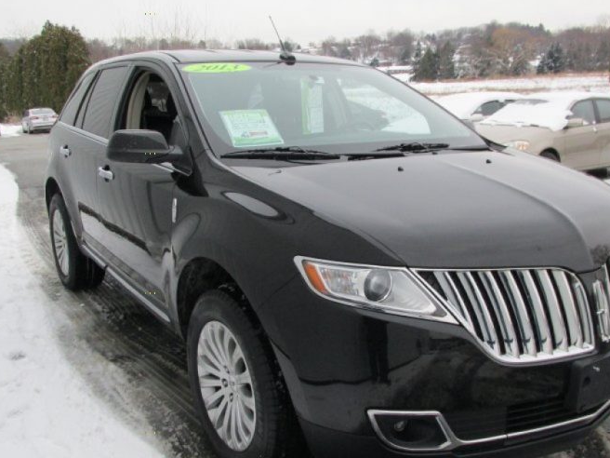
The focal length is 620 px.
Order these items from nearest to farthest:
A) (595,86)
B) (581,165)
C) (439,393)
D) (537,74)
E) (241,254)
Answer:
(439,393) < (241,254) < (581,165) < (595,86) < (537,74)

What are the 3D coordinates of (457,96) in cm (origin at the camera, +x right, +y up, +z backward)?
(752, 650, -3057)

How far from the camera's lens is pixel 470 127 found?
3739 mm

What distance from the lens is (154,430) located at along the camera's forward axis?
9.83ft

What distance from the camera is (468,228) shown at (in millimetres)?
2106

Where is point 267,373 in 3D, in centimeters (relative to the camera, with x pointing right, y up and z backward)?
(-14, -52, -224)

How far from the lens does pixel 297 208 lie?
2.27m

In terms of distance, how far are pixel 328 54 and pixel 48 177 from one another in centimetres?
258

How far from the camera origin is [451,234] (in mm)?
2070

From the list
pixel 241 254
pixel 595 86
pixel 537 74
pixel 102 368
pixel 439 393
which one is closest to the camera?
pixel 439 393

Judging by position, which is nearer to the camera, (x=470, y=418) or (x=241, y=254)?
(x=470, y=418)

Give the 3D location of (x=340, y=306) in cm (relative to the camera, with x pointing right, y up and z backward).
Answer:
(11, -25, -198)

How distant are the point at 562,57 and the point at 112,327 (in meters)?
84.9

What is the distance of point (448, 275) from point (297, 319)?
0.52 m

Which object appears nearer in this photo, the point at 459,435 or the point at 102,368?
the point at 459,435

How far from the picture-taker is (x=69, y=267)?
16.8 ft

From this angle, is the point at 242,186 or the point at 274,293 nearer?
the point at 274,293

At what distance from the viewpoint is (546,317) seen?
1.99 meters

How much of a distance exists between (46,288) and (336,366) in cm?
402

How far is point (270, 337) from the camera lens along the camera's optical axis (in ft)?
7.17

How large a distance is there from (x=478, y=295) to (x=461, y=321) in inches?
4.2

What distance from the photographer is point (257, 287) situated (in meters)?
2.24

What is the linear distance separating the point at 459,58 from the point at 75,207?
253ft
